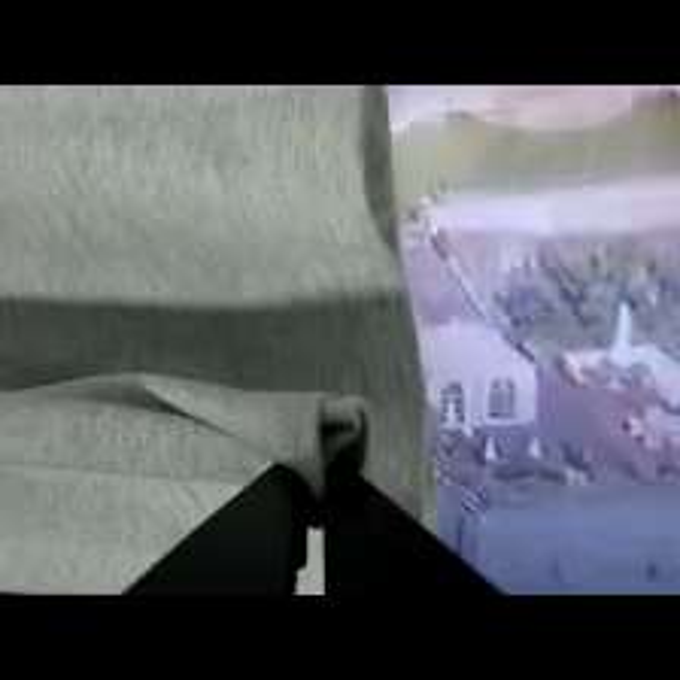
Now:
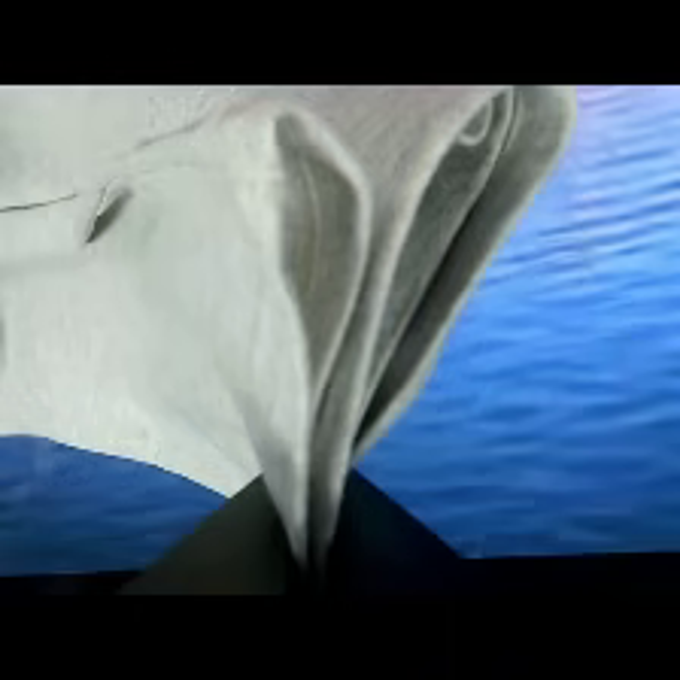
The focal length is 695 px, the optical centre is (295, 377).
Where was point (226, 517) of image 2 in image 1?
on the gripper
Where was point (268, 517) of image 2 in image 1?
on the gripper
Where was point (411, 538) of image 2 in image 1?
on the gripper
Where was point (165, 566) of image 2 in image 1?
on the gripper
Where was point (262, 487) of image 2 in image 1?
on the gripper
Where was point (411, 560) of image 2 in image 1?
on the gripper
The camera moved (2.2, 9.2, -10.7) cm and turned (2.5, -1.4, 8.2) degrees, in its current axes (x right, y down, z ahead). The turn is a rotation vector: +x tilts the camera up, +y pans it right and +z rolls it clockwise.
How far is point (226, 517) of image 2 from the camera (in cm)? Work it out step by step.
Match in image 1: it moves with the camera, so can't triangulate
Estimated depth ≈ 12.3 cm
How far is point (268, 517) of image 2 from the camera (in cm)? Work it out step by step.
Match in image 1: it moves with the camera, so can't triangulate
Estimated depth ≈ 12.5 cm
